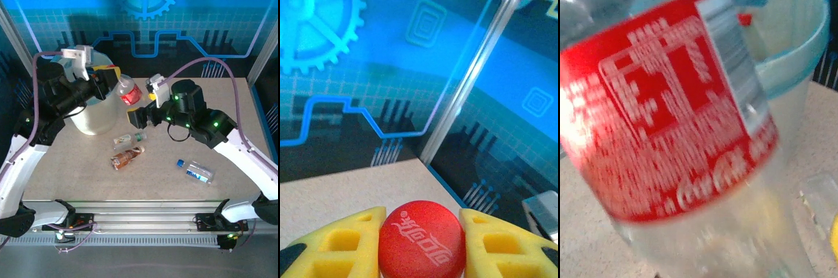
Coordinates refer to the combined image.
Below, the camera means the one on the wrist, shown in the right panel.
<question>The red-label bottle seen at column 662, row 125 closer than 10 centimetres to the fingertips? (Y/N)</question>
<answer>Y</answer>
